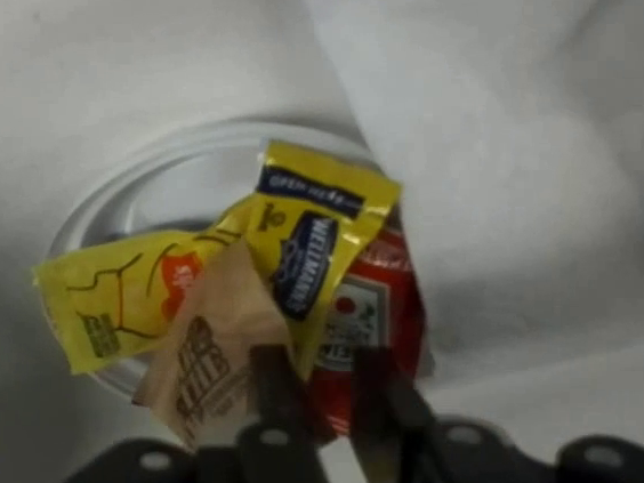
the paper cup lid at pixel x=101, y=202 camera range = 18.8 centimetres.
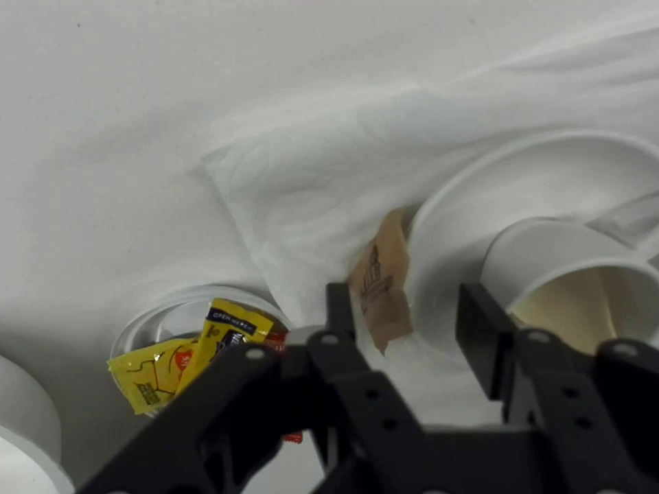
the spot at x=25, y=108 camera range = 17.7 centimetres.
